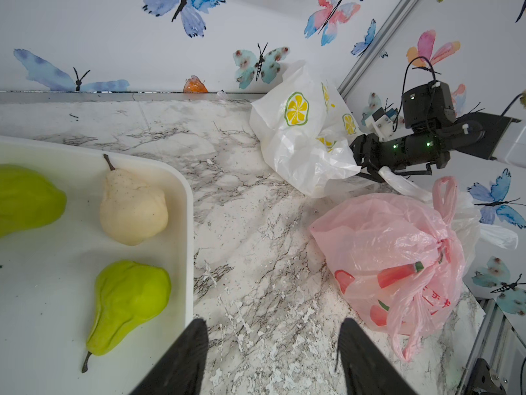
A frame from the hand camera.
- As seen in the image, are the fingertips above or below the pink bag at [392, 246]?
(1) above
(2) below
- (2) below
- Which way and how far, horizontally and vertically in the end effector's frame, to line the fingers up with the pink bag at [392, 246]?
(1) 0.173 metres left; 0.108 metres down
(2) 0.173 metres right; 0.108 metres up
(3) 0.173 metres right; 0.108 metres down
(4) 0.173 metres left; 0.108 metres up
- (3) 0.173 metres right; 0.108 metres down
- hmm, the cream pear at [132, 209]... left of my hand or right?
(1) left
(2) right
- (1) left
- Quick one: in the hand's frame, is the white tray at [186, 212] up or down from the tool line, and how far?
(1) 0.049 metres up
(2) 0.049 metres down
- (2) 0.049 metres down
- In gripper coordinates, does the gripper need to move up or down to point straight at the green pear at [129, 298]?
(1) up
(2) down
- (2) down
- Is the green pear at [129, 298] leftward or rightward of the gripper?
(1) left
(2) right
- (1) left
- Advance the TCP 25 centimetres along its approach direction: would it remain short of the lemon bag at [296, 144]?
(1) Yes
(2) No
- (1) Yes
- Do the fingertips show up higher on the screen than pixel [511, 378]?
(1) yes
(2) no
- (1) yes
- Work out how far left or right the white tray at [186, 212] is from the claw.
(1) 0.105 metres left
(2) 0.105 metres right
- (1) 0.105 metres left
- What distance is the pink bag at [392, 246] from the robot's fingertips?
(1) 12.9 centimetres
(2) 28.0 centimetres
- (2) 28.0 centimetres
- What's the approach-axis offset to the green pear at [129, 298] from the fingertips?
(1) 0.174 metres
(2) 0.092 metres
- (2) 0.092 metres
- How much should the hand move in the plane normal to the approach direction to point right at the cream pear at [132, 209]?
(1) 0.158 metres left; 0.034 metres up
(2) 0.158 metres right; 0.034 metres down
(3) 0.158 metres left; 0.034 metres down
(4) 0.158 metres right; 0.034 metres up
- (3) 0.158 metres left; 0.034 metres down
